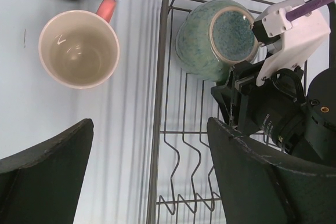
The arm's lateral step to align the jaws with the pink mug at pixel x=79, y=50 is 10.2cm to the left.
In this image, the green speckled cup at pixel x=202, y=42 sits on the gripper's right.
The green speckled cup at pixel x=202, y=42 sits 26.8cm from the camera.
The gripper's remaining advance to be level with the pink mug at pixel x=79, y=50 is 17.4cm.
